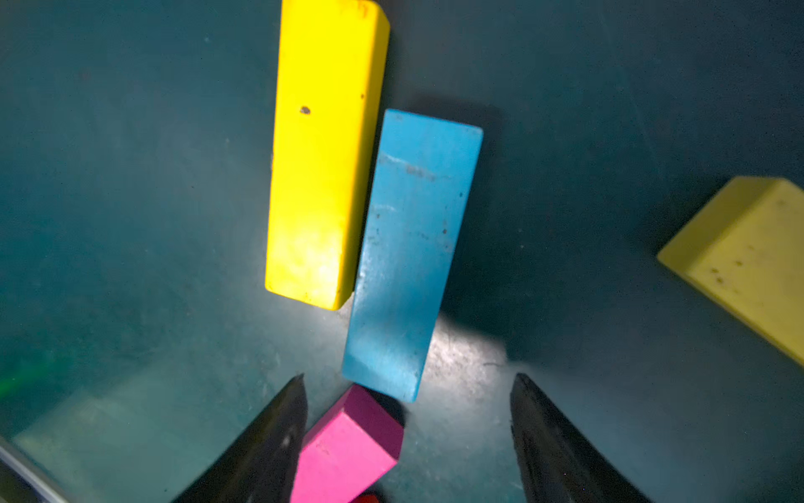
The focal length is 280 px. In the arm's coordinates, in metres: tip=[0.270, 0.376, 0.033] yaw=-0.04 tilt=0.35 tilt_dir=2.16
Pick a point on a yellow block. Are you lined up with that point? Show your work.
Yellow block: pixel (333, 34)
Where the gripper would land: (405, 394)
Gap right in the picture ≈ -0.021 m
Gap up in the picture ≈ 0.107 m
Picture right, in the arm's axes = (cos(yaw), sin(yaw)) = (cos(-0.04), sin(-0.04)) = (0.999, -0.040)
Picture up, in the arm's axes = (-sin(yaw), cos(yaw)) = (0.040, 0.999)
Move = gap right · picture right + gap up · picture up = -0.021 · (0.999, -0.040) + 0.107 · (0.040, 0.999) = (-0.017, 0.108) m
New position = tip + move = (0.270, 0.376) + (-0.017, 0.108) = (0.253, 0.484) m
Length of the move = √((-0.017)² + 0.108²) = 0.109 m
Lined up (within 0.02 m)? 0.109 ≥ 0.02, so no
